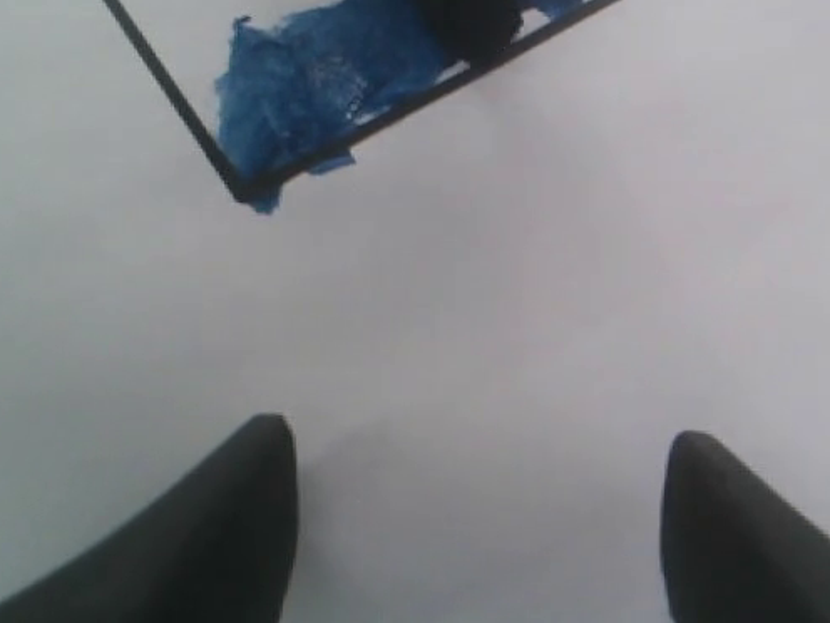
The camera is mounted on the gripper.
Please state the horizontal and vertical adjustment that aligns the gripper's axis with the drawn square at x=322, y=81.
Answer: 32 mm to the left, 57 mm up
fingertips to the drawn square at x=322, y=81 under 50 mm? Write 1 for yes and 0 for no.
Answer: 0
